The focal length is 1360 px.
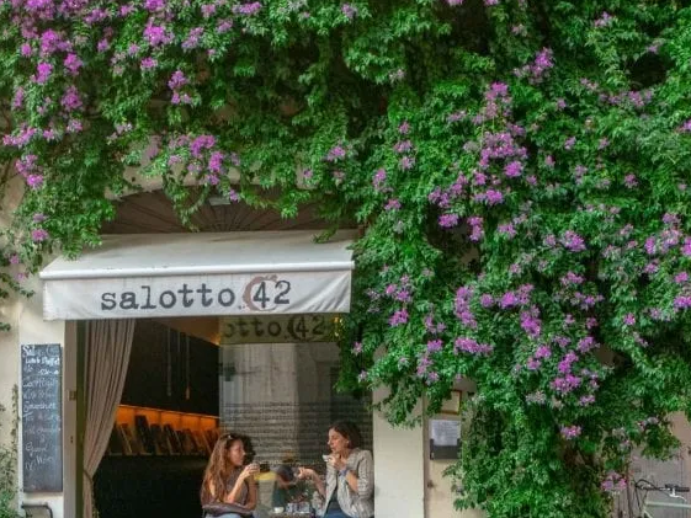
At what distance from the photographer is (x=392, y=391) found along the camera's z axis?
1030 cm

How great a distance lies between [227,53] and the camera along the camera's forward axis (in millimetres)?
10054

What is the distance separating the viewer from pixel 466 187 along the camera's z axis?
9.63 metres

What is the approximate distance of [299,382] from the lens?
1196 centimetres

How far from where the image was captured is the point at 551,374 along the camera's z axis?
9.47m

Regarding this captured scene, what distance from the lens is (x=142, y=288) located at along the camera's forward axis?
10154mm

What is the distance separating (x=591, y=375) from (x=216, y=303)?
277 centimetres

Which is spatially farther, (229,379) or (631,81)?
(229,379)

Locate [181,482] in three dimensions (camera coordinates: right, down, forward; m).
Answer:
(-1.61, 2.20, 13.37)

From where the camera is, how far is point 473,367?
31.7ft

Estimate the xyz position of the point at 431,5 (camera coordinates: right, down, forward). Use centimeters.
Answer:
(61, -179, 964)

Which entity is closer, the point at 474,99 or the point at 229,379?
the point at 474,99

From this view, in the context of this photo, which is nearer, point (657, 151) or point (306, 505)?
point (657, 151)

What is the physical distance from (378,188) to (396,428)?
6.36ft

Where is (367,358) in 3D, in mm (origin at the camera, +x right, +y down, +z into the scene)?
(170, 768, 10526)

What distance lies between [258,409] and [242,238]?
179 cm

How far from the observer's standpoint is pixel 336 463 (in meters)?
10.6

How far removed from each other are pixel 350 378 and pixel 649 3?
362 centimetres

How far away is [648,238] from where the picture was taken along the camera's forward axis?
942cm

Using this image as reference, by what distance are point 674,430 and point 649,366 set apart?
127cm

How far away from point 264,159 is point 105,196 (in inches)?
53.9
